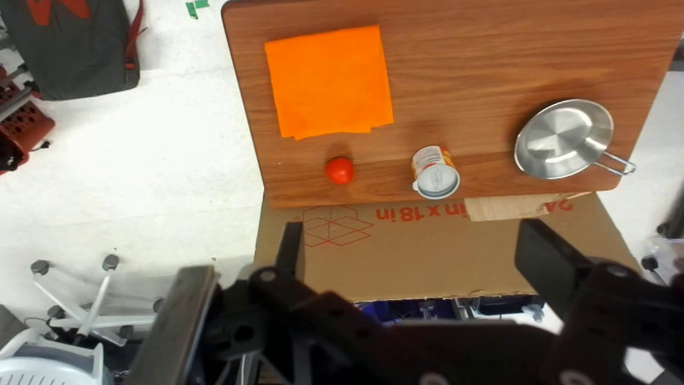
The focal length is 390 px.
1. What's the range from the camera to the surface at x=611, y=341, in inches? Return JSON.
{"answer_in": 3.2}
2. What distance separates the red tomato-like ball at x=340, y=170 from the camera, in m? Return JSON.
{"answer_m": 0.611}
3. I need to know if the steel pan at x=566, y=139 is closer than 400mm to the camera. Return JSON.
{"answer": false}
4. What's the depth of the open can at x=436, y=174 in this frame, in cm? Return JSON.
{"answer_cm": 56.3}
